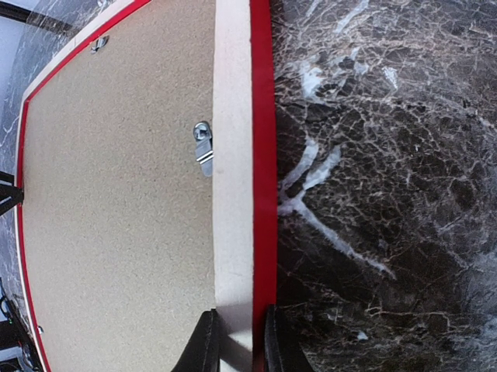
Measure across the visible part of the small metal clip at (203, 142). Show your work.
True size ≈ 2.2 cm
Endpoints: (202, 122), (205, 175)
Apparent size = √((205 - 202)² + (175 - 122)²) = 53 px
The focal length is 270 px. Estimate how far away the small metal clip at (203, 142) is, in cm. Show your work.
Distance = focal length × true size / apparent size = 270 × 2.2 / 53 = 11.2 cm
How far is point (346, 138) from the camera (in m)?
0.09
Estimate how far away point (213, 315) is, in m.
0.09
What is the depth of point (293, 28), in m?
0.10
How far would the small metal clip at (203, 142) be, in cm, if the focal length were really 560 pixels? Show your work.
Distance = focal length × true size / apparent size = 560 × 2.2 / 53 = 23.2 cm
